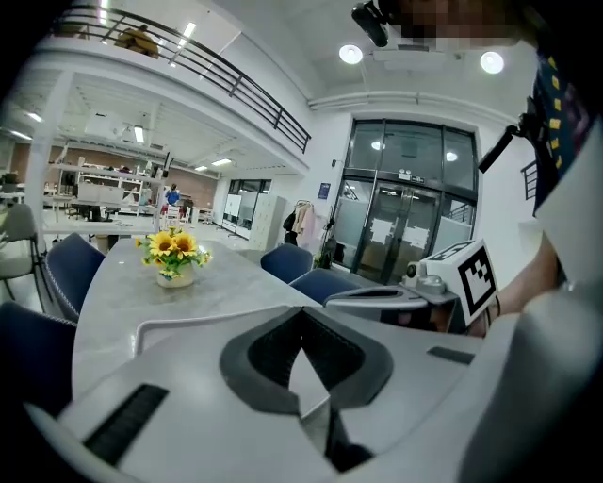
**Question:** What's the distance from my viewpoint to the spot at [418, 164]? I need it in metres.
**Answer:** 2.75

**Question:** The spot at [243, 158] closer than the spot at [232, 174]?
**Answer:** yes

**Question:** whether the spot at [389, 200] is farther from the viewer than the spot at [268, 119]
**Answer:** yes

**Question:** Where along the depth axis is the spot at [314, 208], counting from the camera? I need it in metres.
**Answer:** 3.71

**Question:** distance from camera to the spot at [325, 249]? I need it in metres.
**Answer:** 3.50

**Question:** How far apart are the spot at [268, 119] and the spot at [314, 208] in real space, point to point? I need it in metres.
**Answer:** 2.49

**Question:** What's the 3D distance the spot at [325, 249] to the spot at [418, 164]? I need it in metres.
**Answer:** 3.29

